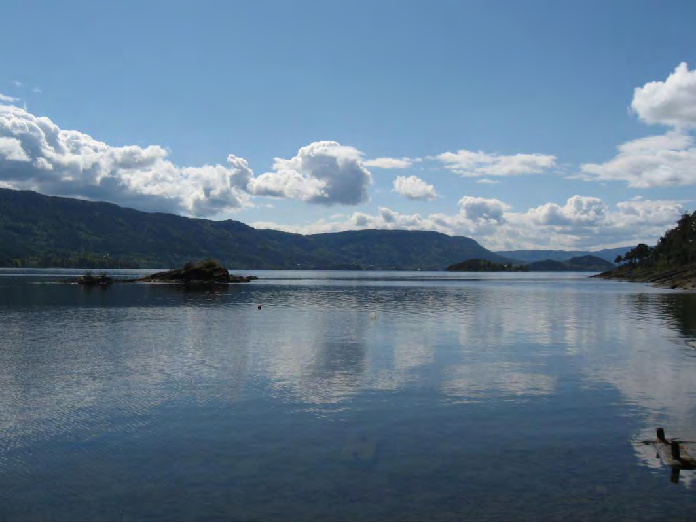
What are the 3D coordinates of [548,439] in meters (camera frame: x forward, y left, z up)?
(25.65, -9.95, -8.86)

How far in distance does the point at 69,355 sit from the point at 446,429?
37.1 meters

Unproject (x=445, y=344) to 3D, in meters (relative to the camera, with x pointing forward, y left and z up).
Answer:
(55.70, -10.52, -9.07)

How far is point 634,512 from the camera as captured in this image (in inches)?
711

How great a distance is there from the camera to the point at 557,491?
19.7m

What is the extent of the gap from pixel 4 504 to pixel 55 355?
3266 centimetres

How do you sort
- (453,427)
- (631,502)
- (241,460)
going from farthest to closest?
1. (453,427)
2. (241,460)
3. (631,502)

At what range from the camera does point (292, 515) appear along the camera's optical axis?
1779 centimetres

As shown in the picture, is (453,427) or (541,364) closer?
(453,427)

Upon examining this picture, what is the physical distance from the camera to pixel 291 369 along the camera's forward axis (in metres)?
42.3

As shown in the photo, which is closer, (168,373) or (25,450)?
(25,450)

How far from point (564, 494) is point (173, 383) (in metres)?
27.2

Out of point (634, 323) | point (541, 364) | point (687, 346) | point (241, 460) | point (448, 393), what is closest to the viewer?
point (241, 460)

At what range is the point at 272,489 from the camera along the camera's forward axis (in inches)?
782

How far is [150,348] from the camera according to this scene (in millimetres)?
52021

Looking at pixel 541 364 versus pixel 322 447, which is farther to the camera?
pixel 541 364

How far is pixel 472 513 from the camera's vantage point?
707 inches

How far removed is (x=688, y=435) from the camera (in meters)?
26.2

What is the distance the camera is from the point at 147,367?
141 ft

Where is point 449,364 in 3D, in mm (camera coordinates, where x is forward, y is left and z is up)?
(44920, -8825, -9021)

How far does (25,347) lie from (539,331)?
59733 millimetres

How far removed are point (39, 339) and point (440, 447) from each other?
166 ft

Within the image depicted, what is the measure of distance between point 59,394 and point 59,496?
16.8 m
